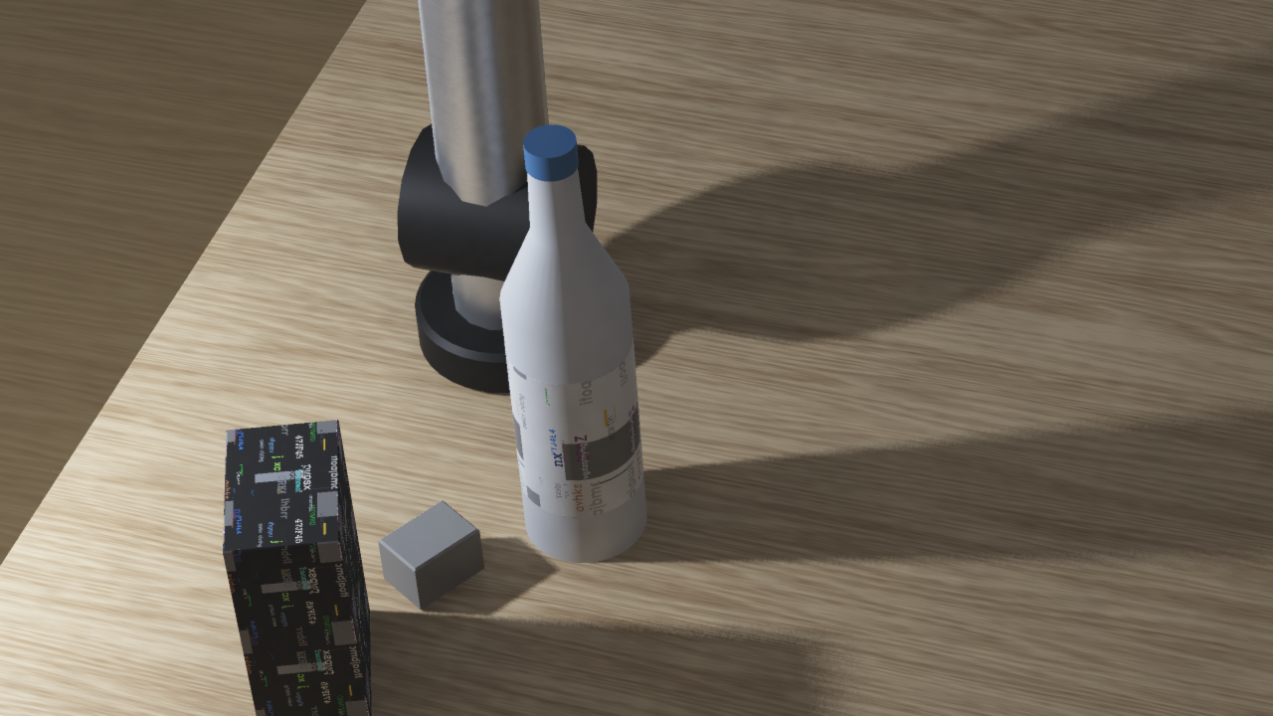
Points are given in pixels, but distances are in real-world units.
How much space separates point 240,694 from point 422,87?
588 millimetres

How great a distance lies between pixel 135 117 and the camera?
3.427 meters

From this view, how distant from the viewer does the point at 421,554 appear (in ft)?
6.421

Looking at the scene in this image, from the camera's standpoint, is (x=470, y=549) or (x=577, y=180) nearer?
(x=577, y=180)

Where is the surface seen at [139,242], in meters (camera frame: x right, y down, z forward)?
(-0.501, -0.117, 3.276)

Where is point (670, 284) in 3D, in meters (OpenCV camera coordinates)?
(0.023, -0.049, 2.181)

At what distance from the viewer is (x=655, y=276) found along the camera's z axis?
86.12 inches

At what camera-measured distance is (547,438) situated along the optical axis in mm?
1927

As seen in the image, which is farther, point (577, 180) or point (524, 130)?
point (524, 130)

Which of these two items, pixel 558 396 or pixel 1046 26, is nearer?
pixel 558 396

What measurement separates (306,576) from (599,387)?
21.3 cm

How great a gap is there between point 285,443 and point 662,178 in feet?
1.627

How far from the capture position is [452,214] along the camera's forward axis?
204.0cm

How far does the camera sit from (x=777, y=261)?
7.193 feet

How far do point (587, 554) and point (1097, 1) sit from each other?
66.4 centimetres

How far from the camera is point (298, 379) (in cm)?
213.2

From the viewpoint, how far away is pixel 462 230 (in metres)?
2.041
